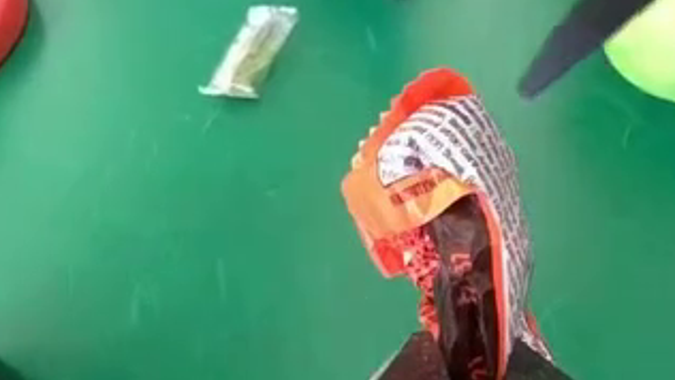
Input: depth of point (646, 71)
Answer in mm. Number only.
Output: 397
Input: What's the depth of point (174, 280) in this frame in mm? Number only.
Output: 398
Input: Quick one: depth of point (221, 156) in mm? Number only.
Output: 433
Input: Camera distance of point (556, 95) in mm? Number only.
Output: 421
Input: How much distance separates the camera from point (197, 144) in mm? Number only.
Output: 441
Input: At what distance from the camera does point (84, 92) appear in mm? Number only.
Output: 473
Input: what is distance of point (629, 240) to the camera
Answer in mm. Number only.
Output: 369
